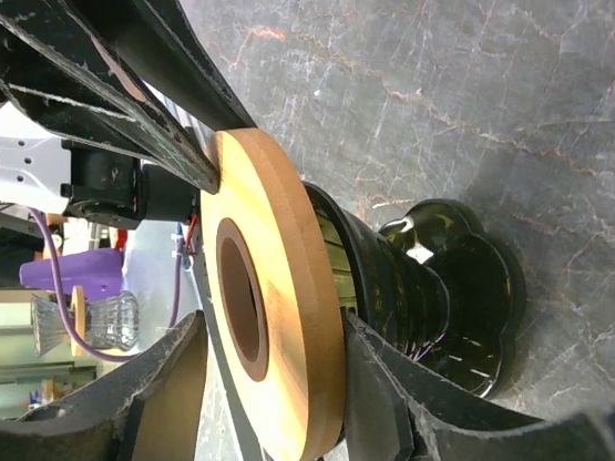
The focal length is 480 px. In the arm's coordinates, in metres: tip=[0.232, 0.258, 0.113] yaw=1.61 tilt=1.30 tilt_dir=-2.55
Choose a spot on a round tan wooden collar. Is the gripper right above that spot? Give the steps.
Round tan wooden collar: pixel (273, 290)
Where the gripper would land: (270, 321)
Offset right in the image ≈ 0.012 m
Offset up in the image ≈ 0.009 m
Image right, in the arm's axes = (cos(yaw), sin(yaw)) = (cos(1.61), sin(1.61)) = (-0.039, 0.999)
Image up, in the arm's axes = (-sin(yaw), cos(yaw)) = (-0.999, -0.039)
Move = offset right × image right + offset up × image up = 0.012 × (-0.039, 0.999) + 0.009 × (-0.999, -0.039) = (-0.009, 0.012) m
Goal = tip + move = (0.232, 0.258) + (-0.009, 0.012) = (0.223, 0.270) m
Distance to move = √((-0.009)² + 0.012²) = 0.015 m
Lined up (within 0.02 m)? 0.015 < 0.02, so yes
